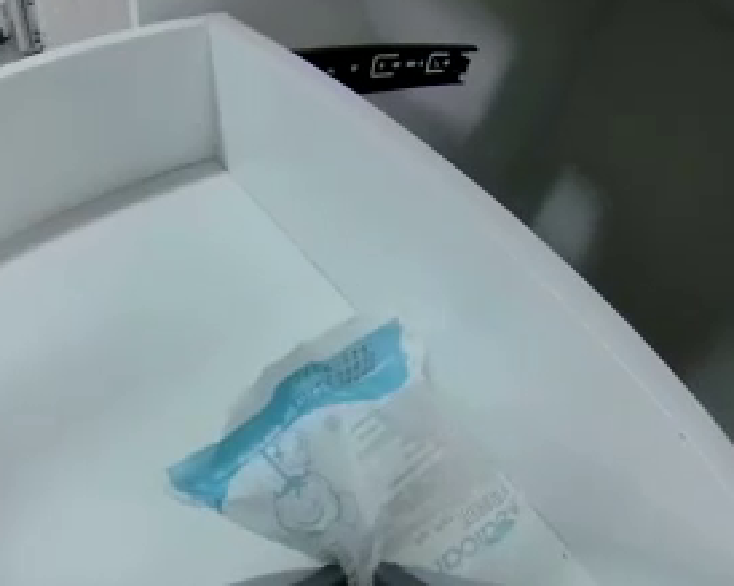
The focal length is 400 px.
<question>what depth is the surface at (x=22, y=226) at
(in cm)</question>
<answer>Roughly 17.1 cm.</answer>
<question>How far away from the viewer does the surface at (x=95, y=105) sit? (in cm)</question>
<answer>Roughly 16.7 cm.</answer>
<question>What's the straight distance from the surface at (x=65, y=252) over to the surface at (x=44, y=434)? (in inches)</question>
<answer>Roughly 3.7 in.</answer>
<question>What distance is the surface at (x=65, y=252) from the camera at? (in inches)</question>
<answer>Roughly 6.8 in.</answer>
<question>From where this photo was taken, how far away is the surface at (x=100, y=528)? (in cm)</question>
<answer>Roughly 10.7 cm.</answer>
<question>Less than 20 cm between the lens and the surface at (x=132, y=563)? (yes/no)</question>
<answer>Yes.</answer>
